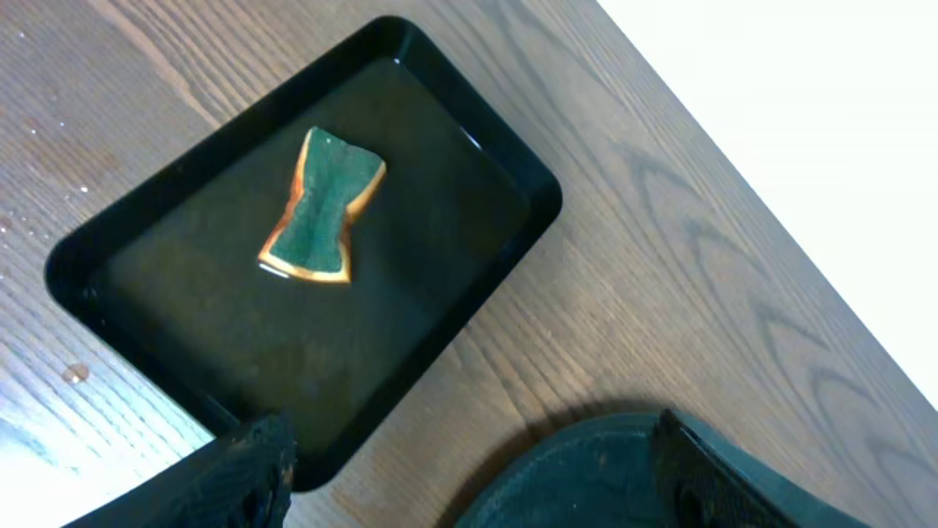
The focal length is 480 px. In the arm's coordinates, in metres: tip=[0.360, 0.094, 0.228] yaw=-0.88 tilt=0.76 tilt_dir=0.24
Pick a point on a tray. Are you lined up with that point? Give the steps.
Tray: at (255, 343)
Where the gripper would land if lowered straight down: (330, 386)
Error right in the picture ≈ -0.048 m
Error up in the picture ≈ 0.025 m
Picture right, in the arm's axes = (cos(yaw), sin(yaw)) = (cos(-0.88), sin(-0.88)) = (0.637, -0.771)
Picture up, in the arm's axes = (-sin(yaw), cos(yaw)) = (0.771, 0.637)
Move = error right × picture right + error up × picture up = -0.048 × (0.637, -0.771) + 0.025 × (0.771, 0.637) = (-0.011, 0.053) m
Target = tip + move = (0.360, 0.094) + (-0.011, 0.053) = (0.349, 0.147) m
Distance to move = √((-0.011)² + 0.053²) = 0.054 m
Lined up (within 0.02 m)? 0.054 ≥ 0.02, so no
